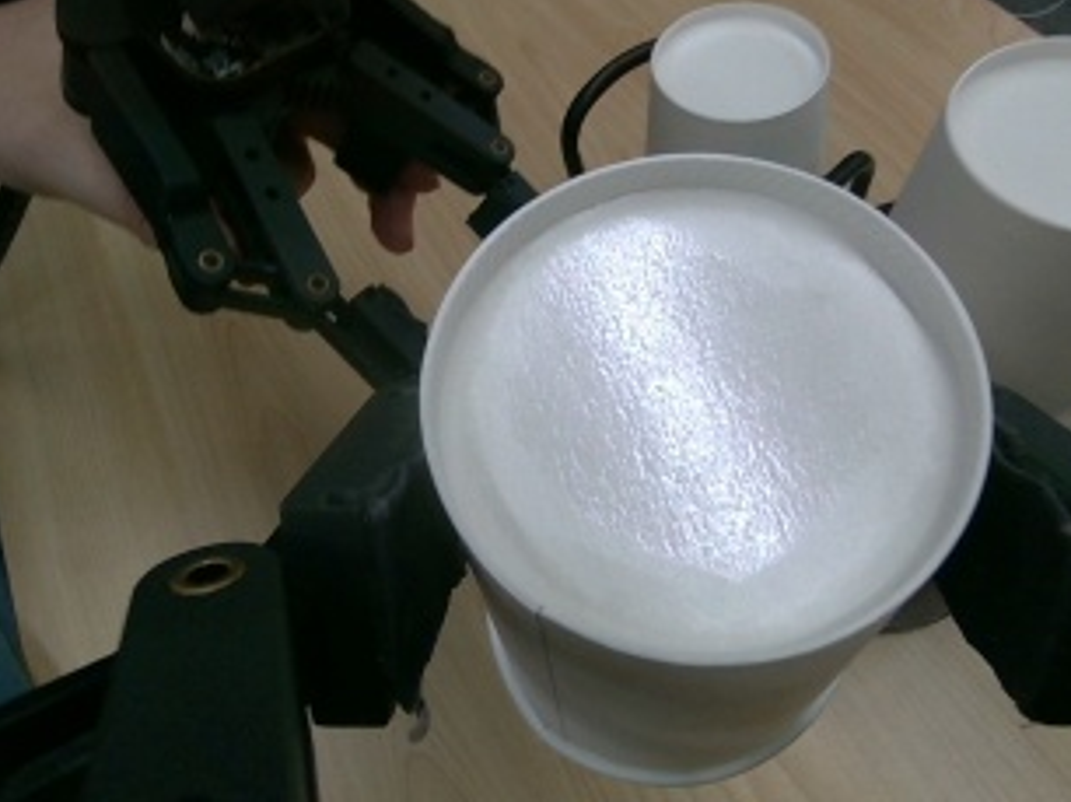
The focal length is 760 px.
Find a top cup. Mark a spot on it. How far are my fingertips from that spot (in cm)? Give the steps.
Where the fingertips would meet: pixel (685, 425), depth ≈ 11.2 cm
Top cup: pixel (743, 57), depth ≈ 23.4 cm
Forward = object depth − fingertip depth = 23.4 − 11.2 = 12.2 cm
Right of the fingertips ≈ 2.8 cm
Down from the fingertips ≈ -10.6 cm
Total distance = √(forward² + right² + down²) = √(12.2² + 2.8² + (-10.6)²) = 16.4 cm
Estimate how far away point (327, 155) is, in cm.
44.1
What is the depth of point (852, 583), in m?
0.069
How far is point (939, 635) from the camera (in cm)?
28.6
